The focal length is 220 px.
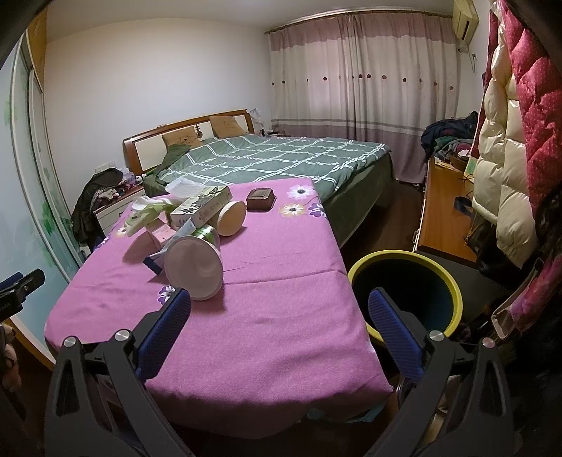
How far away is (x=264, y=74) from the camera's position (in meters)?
2.974

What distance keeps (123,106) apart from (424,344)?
277.7 centimetres

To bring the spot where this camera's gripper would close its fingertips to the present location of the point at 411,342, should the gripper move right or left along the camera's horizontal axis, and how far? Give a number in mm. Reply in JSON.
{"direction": "right", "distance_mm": 51}

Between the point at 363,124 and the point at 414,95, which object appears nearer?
the point at 414,95

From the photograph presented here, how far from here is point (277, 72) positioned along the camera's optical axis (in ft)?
9.624

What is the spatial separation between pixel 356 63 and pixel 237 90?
1.796 metres

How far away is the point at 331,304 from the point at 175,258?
0.227 metres

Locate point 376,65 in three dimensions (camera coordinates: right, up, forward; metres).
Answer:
(1.301, 2.196, 2.039)

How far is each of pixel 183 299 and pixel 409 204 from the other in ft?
8.449

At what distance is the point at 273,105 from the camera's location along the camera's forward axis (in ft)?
10.904

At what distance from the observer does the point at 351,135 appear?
2.785m

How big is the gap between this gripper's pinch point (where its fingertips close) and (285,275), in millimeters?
199

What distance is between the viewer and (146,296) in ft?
0.989

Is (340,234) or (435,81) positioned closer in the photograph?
(340,234)

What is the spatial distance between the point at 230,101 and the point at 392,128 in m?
2.324

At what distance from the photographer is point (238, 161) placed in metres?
1.768

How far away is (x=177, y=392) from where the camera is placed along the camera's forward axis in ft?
0.559

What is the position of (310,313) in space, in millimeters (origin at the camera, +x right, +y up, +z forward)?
(40, -107, 260)

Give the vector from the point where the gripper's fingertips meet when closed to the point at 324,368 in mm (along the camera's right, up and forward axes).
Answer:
(48, -112, 63)

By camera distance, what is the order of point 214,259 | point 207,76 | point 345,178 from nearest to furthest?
point 214,259 < point 345,178 < point 207,76

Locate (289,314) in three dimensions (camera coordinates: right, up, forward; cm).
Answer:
(1.4, -10.9, 26.2)

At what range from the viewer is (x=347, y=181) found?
120.1 centimetres

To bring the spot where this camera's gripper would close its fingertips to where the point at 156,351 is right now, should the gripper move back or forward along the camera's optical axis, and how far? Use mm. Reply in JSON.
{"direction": "back", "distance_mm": 61}

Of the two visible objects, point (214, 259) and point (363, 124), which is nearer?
point (214, 259)

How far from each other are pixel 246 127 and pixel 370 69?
6.671ft

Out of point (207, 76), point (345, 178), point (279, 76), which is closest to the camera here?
point (345, 178)

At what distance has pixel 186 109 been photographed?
7.451 feet
